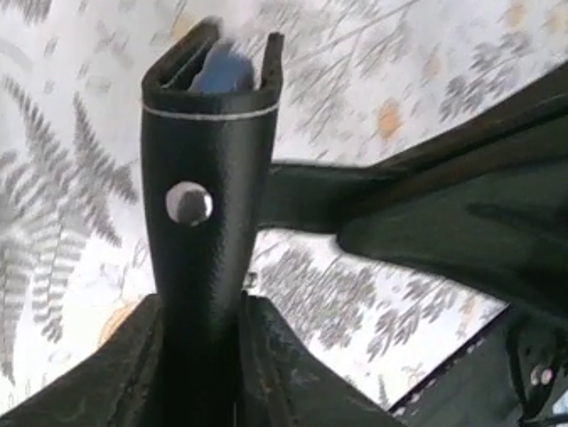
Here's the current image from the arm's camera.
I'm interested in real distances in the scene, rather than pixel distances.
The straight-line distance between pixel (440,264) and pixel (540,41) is 35 cm.
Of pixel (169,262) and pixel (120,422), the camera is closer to pixel (120,422).
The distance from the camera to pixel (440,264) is 19 cm.
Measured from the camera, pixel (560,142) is 17 cm away.
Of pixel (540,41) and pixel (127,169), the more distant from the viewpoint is pixel (540,41).
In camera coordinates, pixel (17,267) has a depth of 26 cm.
